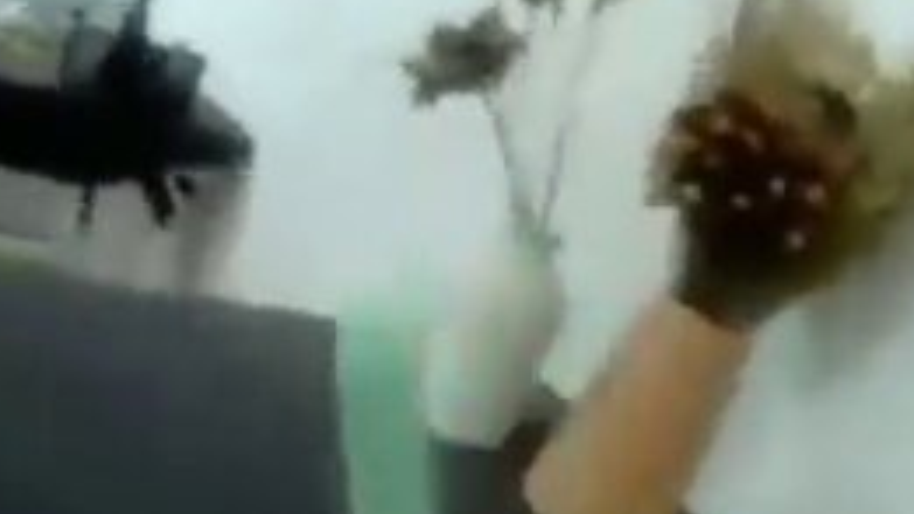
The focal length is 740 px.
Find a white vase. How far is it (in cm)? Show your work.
Pixel: (499, 333)
Opposite edges: (447, 318), (545, 357)
Apparent span = √((545 - 447)² + (357 - 318)²) = 105 px
Actual span ≈ 6.2 cm
Distance = focal length × actual span / apparent span = 740 × 6.2 / 105 = 43.7 cm
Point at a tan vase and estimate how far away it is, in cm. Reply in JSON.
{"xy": [607, 484], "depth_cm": 36.7}
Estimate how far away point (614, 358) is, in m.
0.37
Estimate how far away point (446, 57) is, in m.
0.38
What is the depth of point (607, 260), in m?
0.57
